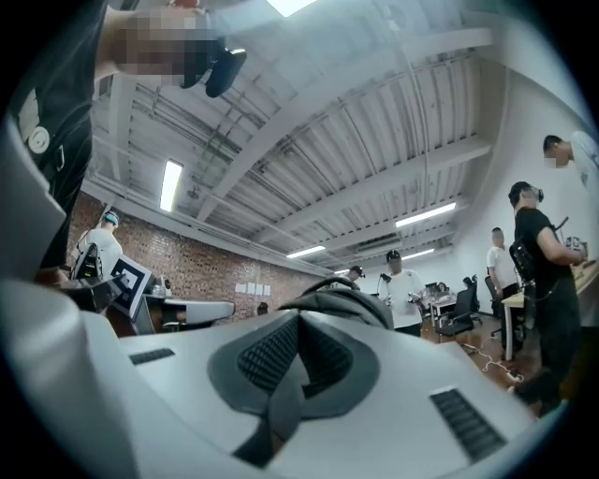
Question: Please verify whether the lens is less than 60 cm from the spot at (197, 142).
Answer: no

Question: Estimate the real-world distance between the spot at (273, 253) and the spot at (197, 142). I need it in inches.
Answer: 131.0 in

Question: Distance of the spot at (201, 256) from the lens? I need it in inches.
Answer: 122.3 in from the camera.

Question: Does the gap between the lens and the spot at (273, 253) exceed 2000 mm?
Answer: yes

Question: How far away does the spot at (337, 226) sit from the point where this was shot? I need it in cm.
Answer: The depth is 367.2 cm.

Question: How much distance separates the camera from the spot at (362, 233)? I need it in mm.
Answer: Somewhere near 3742 mm.

